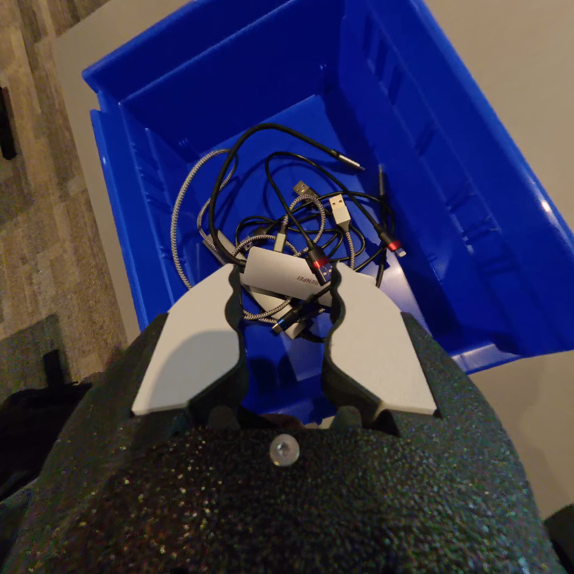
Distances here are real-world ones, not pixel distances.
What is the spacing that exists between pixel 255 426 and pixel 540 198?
0.649ft

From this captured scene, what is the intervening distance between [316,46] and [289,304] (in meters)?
0.23

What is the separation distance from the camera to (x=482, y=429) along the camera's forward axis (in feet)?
0.19

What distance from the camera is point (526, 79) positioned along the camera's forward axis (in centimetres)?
20.9

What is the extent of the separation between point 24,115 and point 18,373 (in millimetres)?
1596

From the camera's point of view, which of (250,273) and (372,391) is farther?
(250,273)

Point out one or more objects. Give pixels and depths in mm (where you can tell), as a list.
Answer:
- grey braided cable (175, 217)
- blue plastic bin (217, 77): 206 mm
- silver USB plug (340, 211): 215 mm
- blue-black plug (285, 321): 202 mm

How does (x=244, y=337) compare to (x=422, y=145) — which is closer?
(x=422, y=145)

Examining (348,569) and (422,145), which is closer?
(348,569)

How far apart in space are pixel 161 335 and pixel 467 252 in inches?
7.21

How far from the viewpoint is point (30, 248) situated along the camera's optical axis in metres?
1.38

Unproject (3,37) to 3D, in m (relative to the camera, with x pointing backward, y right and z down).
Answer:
(-1.683, -1.984, -1.741)

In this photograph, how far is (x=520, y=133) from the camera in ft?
0.67

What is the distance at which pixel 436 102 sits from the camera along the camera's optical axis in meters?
0.14

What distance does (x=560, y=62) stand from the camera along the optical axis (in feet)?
0.67

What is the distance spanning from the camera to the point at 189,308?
0.308 feet

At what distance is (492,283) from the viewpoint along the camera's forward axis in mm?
148

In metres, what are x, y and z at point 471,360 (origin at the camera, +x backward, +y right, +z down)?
(-0.150, 0.115, 0.046)
